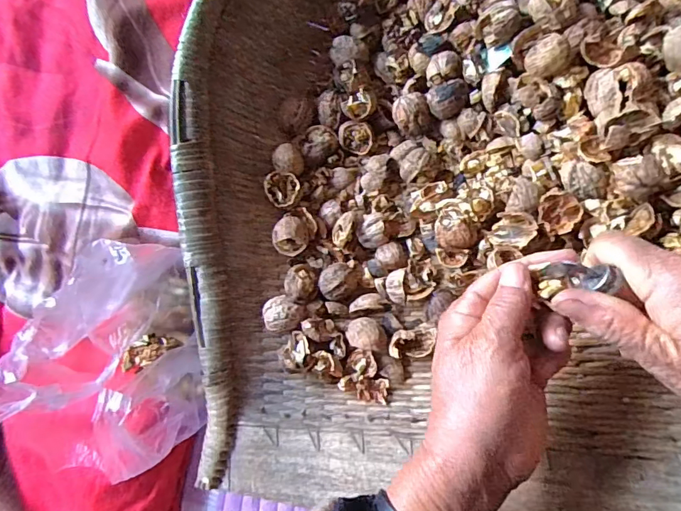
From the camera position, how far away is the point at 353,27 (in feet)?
1.416

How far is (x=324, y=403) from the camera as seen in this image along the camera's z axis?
36.4 centimetres

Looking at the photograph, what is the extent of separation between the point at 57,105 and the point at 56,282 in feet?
0.651

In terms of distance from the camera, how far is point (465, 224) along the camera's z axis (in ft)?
1.151

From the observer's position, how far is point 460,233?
35.2cm

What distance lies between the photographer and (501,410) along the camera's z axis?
221 millimetres

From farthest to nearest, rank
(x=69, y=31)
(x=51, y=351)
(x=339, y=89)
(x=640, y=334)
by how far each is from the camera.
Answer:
1. (x=69, y=31)
2. (x=339, y=89)
3. (x=51, y=351)
4. (x=640, y=334)

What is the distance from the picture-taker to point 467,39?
38.4 centimetres

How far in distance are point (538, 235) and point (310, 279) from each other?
7.16 inches

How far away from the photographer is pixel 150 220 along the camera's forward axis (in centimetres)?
45.1

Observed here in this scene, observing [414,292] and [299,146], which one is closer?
[414,292]

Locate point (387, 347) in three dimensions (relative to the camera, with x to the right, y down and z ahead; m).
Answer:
(0.036, 0.072, 0.352)

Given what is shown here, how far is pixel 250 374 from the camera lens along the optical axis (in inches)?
14.81

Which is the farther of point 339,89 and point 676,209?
point 339,89

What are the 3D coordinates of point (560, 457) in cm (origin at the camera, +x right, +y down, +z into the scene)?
(13.7, 12.6, 28.3)

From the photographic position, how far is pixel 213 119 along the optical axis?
1.270 ft

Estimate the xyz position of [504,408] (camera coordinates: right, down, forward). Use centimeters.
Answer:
(8.0, 7.5, 22.1)

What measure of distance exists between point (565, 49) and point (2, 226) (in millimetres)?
588

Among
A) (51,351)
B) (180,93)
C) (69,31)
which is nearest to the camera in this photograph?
(51,351)

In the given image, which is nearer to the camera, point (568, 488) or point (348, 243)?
point (568, 488)

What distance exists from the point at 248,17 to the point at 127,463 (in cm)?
39.0

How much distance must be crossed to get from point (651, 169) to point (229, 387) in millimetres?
339

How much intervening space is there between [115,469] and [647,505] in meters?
0.346
